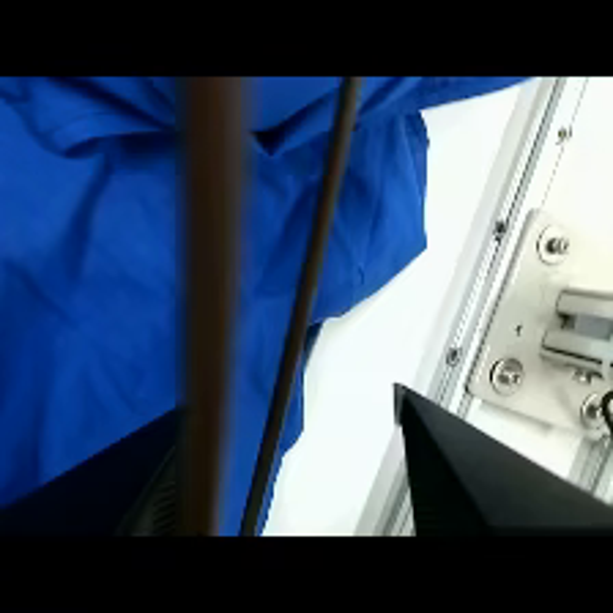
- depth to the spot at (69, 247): 23.6 centimeters.
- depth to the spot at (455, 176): 31.7 centimeters.
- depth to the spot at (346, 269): 26.1 centimeters.
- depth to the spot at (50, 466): 25.5 centimeters.
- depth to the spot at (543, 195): 33.4 centimeters.
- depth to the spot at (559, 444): 37.6 centimeters.
